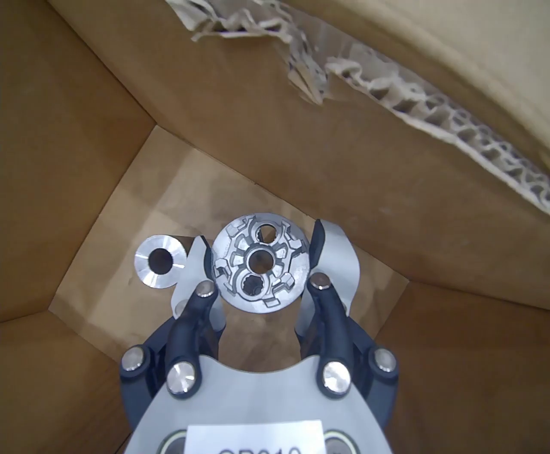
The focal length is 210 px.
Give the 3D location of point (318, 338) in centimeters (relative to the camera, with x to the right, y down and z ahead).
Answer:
(1.8, 3.9, 7.1)

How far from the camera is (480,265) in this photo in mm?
88

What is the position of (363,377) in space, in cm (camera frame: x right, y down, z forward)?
(3.1, 4.9, 6.6)

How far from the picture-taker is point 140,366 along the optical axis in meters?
0.065

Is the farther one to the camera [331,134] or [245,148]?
[245,148]

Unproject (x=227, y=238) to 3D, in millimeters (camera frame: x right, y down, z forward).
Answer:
(-22, 8, 115)

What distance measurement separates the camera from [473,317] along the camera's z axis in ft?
0.381

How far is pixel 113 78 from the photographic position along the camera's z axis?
5.53 inches

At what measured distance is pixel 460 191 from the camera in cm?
5.9

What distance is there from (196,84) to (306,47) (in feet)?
0.209

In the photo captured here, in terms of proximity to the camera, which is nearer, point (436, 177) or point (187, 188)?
point (436, 177)

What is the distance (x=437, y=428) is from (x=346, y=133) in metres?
0.157

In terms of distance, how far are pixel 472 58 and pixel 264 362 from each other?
0.223 meters

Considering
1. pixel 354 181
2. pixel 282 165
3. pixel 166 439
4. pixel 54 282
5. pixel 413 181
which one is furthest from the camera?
pixel 54 282

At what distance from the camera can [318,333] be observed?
72 millimetres

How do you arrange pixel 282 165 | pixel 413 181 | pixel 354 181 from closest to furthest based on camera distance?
pixel 413 181 < pixel 354 181 < pixel 282 165

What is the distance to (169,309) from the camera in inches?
7.55

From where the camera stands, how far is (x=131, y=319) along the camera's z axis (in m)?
0.192

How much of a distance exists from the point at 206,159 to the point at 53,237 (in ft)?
0.477

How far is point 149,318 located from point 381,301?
8.52 inches

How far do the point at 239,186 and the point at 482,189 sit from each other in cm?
17.0

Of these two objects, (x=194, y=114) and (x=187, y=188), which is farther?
(x=187, y=188)

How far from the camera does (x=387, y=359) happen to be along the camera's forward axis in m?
0.067
